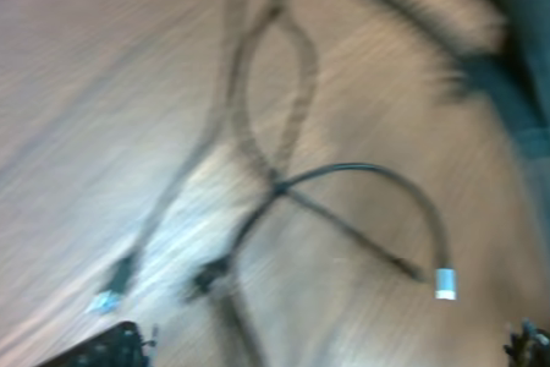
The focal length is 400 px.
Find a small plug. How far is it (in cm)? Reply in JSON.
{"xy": [446, 273], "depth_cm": 37.8}
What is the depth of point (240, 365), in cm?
30.4
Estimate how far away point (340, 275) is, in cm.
34.6
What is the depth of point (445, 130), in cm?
42.0
